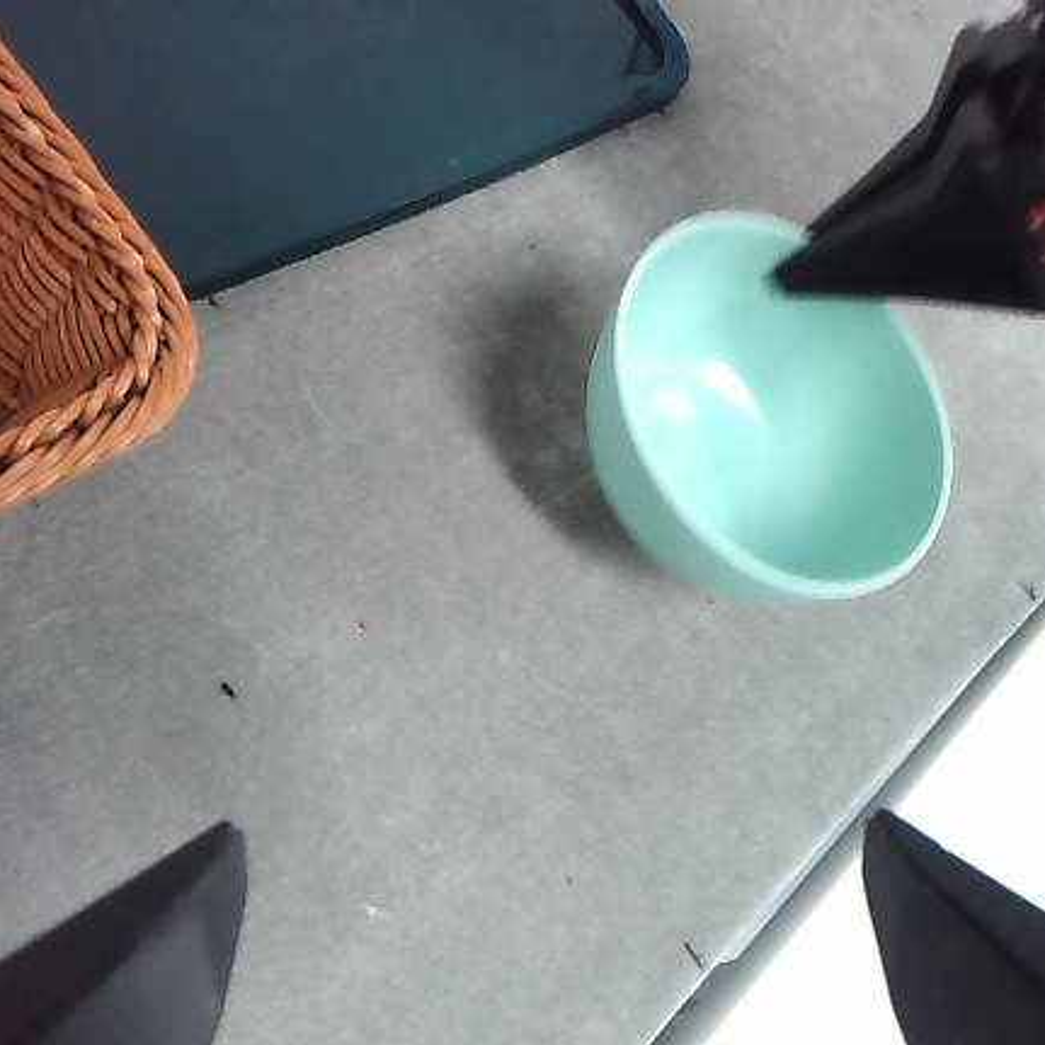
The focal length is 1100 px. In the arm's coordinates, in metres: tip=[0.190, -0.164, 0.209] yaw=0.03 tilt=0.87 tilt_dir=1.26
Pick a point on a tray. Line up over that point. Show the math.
Tray: pixel (374, 100)
Going straight down, the gripper lands at: (291, 1000)
Offset right in the image ≈ -0.003 m
Offset up in the image ≈ 0.295 m
Image right, in the arm's axes = (cos(yaw), sin(yaw)) = (cos(0.03), sin(0.03)) = (1.000, 0.030)
Image up, in the arm's axes = (-sin(yaw), cos(yaw)) = (-0.030, 1.000)
Move = offset right × image right + offset up × image up = -0.003 × (1.000, 0.030) + 0.295 × (-0.030, 1.000) = (-0.012, 0.295) m
Goal = tip + move = (0.190, -0.164) + (-0.012, 0.295) = (0.178, 0.131) m
Length of the move = √((-0.012)² + 0.295²) = 0.295 m
Lined up before the move (within 0.02 m)? 0.295 ≥ 0.02, so no
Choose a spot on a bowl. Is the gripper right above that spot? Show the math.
Bowl: pixel (772, 413)
Going straight down, the gripper lands at: (291, 1000)
Offset right in the image ≈ 0.143 m
Offset up in the image ≈ 0.195 m
Image right, in the arm's axes = (cos(yaw), sin(yaw)) = (cos(0.03), sin(0.03)) = (1.000, 0.030)
Image up, in the arm's axes = (-sin(yaw), cos(yaw)) = (-0.030, 1.000)
Move = offset right × image right + offset up × image up = 0.143 × (1.000, 0.030) + 0.195 × (-0.030, 1.000) = (0.137, 0.199) m
Goal = tip + move = (0.190, -0.164) + (0.137, 0.199) = (0.327, 0.035) m
Length of the move = √(0.137² + 0.199²) = 0.242 m
Lined up (within 0.02 m)? 0.242 ≥ 0.02, so no
